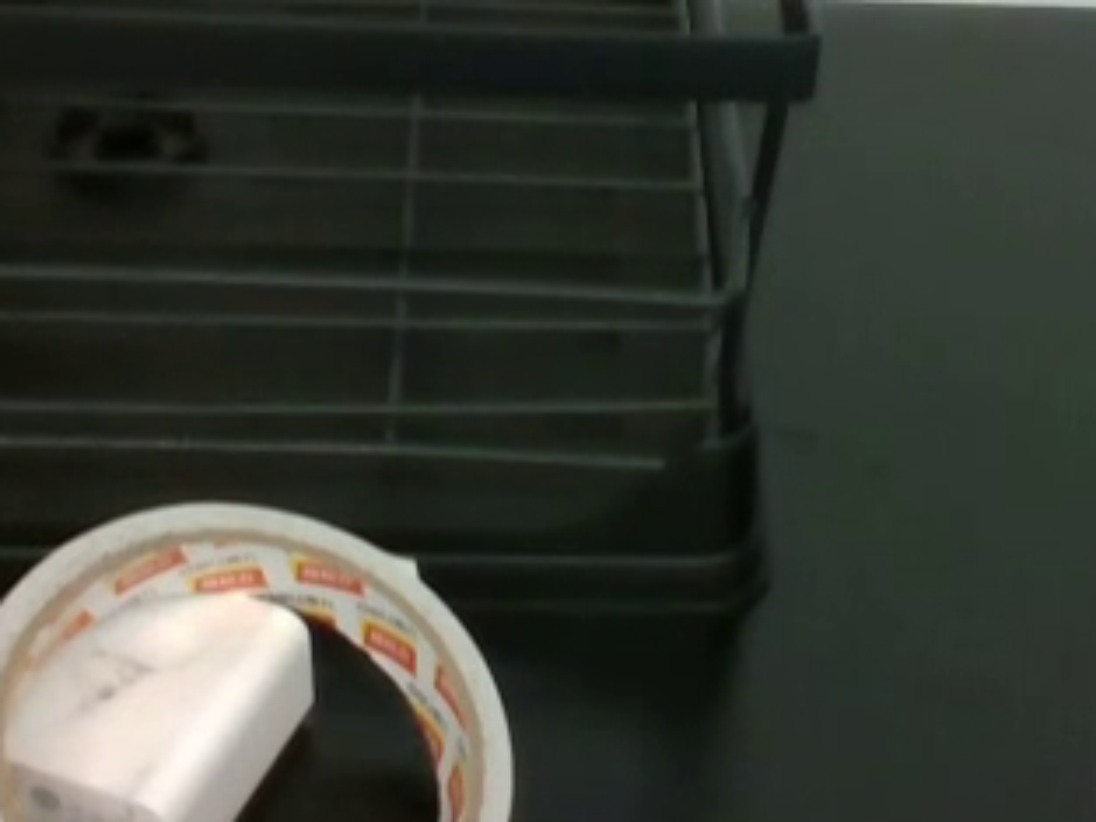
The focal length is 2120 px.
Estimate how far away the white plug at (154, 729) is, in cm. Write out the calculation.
Physical span ≈ 4.3 cm
Opposite edges: (47, 658), (251, 794)
Apparent span = √((251 − 47)² + (794 − 658)²) = 245 px
Distance = focal length × physical span ÷ apparent span = 2120 × 4.3 ÷ 245 = 37.2 cm
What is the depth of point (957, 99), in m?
0.614
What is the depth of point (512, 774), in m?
0.408
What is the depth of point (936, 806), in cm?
41.2
